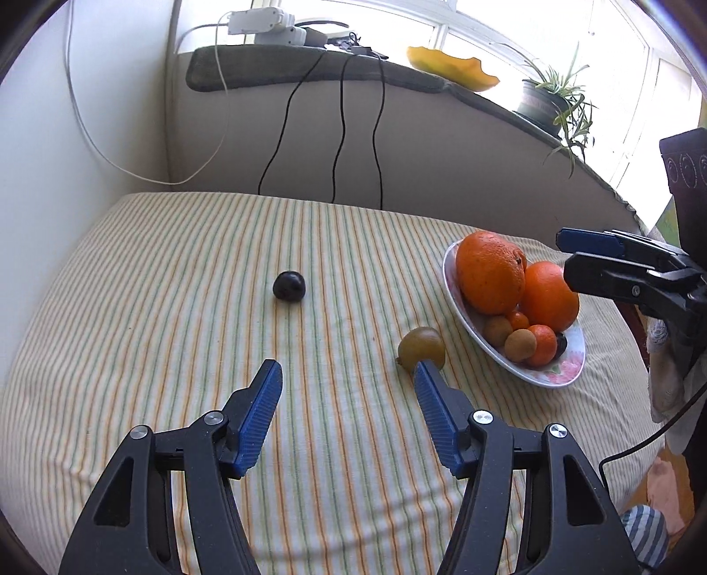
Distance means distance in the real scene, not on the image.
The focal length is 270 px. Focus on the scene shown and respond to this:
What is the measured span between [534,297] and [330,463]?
213 mm

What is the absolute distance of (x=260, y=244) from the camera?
233mm

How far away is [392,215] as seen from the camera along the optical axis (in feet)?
1.040

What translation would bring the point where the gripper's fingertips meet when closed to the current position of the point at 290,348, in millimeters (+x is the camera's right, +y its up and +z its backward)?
(-38, -1, -44)

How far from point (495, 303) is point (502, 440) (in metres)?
0.150

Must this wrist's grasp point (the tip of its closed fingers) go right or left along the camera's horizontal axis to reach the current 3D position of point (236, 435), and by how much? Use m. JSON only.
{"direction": "left", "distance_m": 0.033}

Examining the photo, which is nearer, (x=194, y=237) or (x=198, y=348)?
(x=198, y=348)

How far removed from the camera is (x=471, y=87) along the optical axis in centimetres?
34.2

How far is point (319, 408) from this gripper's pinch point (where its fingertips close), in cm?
4.0

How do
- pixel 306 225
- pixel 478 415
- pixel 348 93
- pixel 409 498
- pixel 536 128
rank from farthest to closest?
pixel 536 128 > pixel 348 93 > pixel 306 225 > pixel 409 498 > pixel 478 415

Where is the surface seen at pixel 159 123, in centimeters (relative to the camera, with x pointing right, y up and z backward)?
(-31.1, 28.2, -30.0)

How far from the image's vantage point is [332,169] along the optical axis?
417 mm

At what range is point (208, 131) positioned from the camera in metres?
0.341

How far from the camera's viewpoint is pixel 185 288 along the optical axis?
7.31 inches

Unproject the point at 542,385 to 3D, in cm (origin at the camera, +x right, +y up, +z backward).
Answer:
(13.8, -6.5, -14.8)

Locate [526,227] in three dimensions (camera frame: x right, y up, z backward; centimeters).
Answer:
(44.4, 16.6, -55.6)

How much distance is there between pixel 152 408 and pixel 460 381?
0.207 metres

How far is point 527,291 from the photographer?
0.212 metres

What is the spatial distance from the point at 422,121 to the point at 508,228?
1.122 ft

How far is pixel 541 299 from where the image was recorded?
19.7 centimetres

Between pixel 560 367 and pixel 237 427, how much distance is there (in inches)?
9.65

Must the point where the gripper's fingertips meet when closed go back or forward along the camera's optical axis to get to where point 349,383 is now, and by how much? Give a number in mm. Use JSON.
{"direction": "forward", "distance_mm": 34}

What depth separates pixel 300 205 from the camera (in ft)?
0.946

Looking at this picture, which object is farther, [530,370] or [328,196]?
[328,196]

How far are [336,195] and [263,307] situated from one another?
32.7 centimetres

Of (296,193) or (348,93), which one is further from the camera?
(296,193)

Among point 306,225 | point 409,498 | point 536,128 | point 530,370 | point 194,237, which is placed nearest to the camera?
point 409,498
